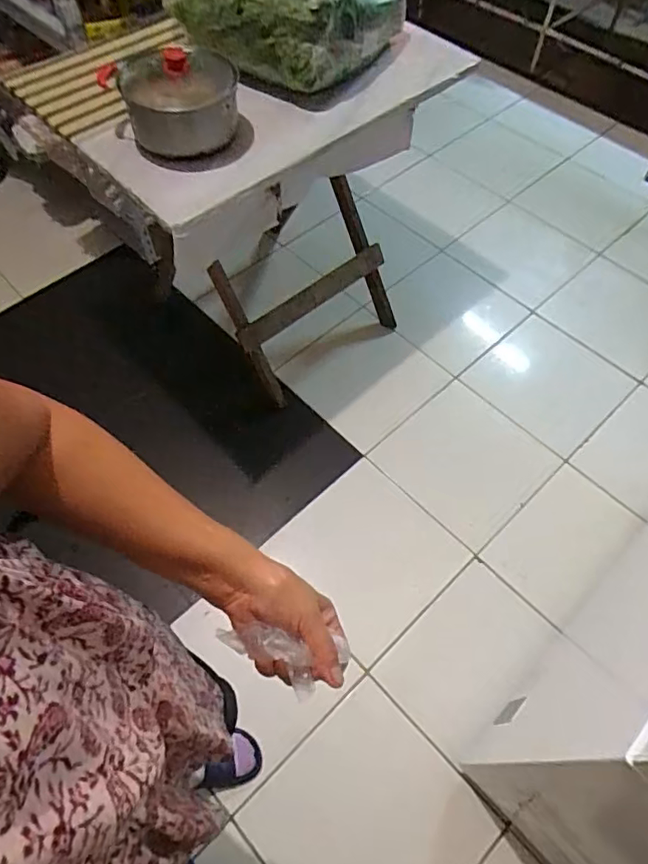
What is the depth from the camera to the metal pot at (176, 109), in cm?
106.1
